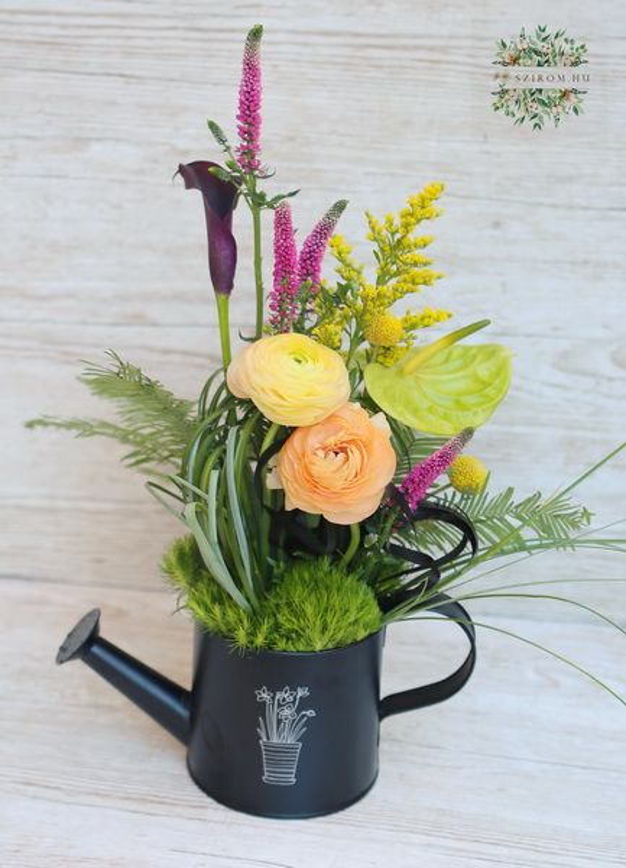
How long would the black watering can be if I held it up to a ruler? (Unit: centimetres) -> That's around 21.6 centimeters.
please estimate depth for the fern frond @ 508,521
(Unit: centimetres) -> Roughly 92.2 centimeters from the viewpoint.
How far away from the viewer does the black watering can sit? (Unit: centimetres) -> The depth is 84.0 centimeters.
